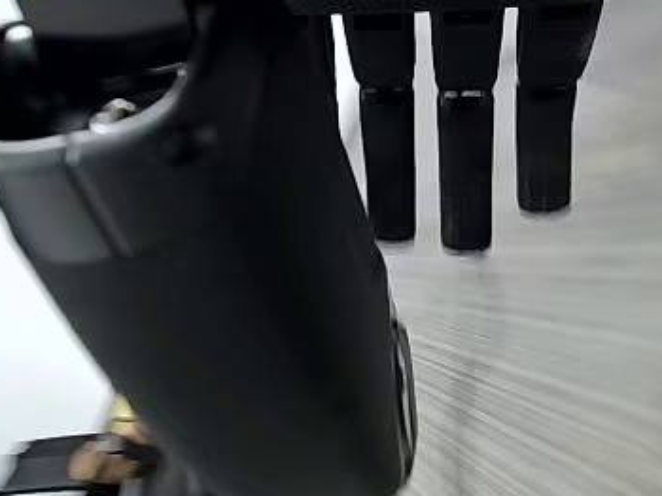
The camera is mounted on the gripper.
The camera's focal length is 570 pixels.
1. What distance is pixel (278,271) from the camera at in inches? Digits only.
3.0
2. What distance is pixel (222,195) from the camera at in inches? Digits only.
2.6
3. What distance is pixel (394,447) from the camera at in inches? Digits only.
4.3
4. What distance is pixel (165,332) from the camera at in inches? Digits only.
3.1
5. What distance is pixel (239,283) from the camera at in inches? Digits only.
2.9
6. What distance is pixel (405,207) from the camera at in inches? Digits only.
6.6
7. Quick one: depth of pixel (400,207) in inches? Digits only.
6.6
8. what's the real distance pixel (278,271) to pixel (239,283)
[inches] Digits only.
0.2
